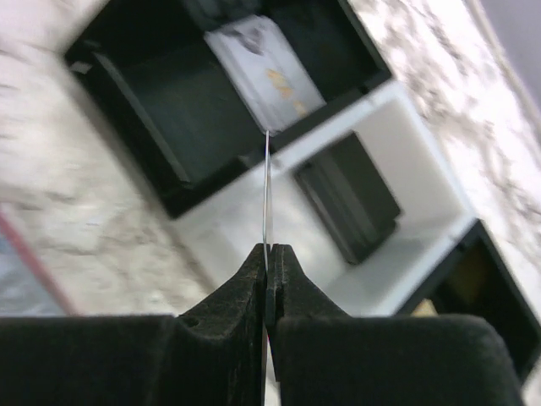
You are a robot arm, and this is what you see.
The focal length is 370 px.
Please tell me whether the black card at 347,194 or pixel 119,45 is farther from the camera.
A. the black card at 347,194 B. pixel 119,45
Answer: A.
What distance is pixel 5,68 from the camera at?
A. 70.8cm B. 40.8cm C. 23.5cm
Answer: C.
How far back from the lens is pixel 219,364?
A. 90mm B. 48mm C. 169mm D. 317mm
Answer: B.
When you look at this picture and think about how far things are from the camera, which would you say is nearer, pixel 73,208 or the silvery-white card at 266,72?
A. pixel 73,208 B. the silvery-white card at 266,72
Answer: A.
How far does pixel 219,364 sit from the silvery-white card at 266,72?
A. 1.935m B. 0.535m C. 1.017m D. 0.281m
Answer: D.
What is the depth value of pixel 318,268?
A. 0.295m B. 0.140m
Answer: A.
